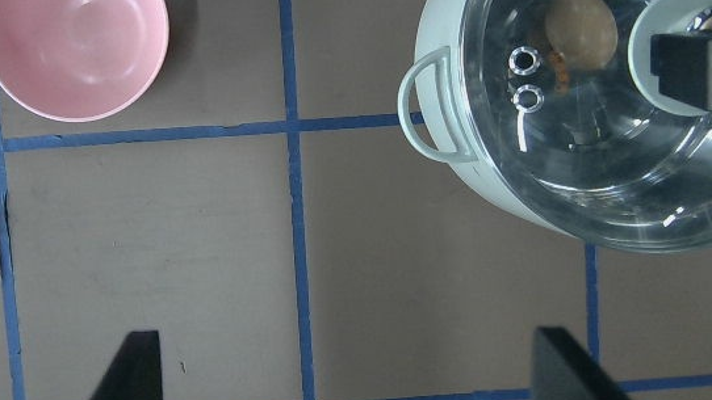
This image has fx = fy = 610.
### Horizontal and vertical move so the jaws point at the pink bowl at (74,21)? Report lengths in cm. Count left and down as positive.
(18.8, -10.5)

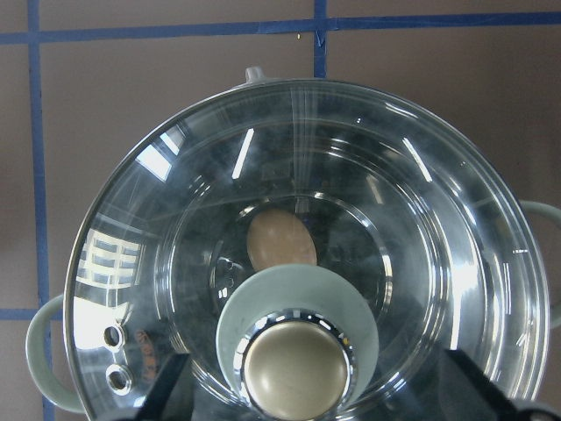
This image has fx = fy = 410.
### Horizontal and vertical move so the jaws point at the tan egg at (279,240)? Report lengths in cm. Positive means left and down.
(1.5, -2.9)

